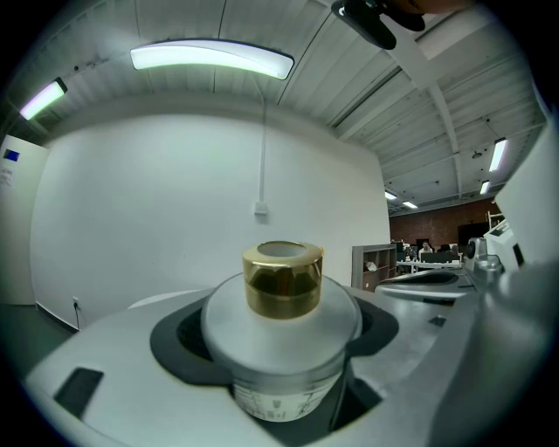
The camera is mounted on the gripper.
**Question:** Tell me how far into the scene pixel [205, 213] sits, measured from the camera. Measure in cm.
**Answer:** 85.9 cm

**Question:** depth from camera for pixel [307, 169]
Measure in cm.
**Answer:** 122.2 cm

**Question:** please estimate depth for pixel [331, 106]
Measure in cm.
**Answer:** 120.4 cm

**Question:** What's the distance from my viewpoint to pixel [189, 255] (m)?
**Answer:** 0.791 m

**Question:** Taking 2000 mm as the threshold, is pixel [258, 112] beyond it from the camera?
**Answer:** no

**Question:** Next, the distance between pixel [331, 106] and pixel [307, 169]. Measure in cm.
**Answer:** 92.2 cm

